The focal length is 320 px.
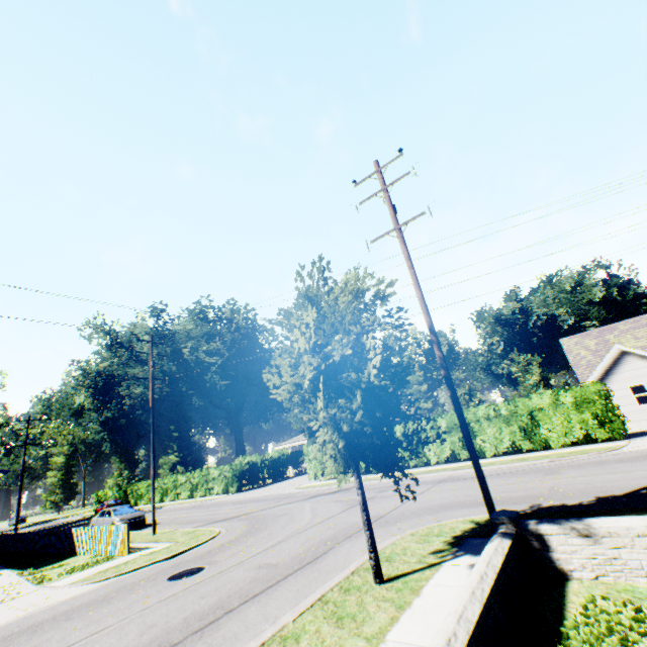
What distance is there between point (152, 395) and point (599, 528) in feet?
71.4

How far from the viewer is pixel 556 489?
424 inches

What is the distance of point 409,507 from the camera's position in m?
12.4

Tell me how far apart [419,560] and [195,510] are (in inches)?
985

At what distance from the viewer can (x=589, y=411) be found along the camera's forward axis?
17750 millimetres

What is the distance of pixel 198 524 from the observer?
63.0ft

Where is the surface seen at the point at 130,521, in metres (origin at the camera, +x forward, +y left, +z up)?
(21.91, 13.04, -13.38)

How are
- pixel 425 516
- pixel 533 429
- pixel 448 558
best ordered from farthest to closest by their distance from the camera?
pixel 533 429
pixel 425 516
pixel 448 558

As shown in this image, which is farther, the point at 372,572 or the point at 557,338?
the point at 557,338

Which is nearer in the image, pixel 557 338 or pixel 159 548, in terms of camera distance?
pixel 159 548

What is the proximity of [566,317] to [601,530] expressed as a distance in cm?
7216

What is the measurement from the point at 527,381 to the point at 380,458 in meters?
39.1

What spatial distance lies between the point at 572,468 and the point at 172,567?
51.6 ft

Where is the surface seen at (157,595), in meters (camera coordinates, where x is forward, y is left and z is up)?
(8.66, 4.45, -7.30)

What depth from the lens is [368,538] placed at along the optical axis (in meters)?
6.71

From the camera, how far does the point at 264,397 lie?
67.8 metres

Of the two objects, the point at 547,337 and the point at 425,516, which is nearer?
the point at 425,516

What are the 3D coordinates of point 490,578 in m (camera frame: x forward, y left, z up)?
(4.34, -2.24, -3.42)

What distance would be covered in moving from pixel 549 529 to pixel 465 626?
10.9 feet

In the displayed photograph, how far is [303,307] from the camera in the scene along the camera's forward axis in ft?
25.7

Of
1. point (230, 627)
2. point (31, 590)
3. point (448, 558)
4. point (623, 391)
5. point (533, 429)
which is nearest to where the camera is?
point (230, 627)

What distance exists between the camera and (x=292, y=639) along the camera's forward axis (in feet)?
17.0

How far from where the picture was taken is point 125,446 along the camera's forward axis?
69.6 meters
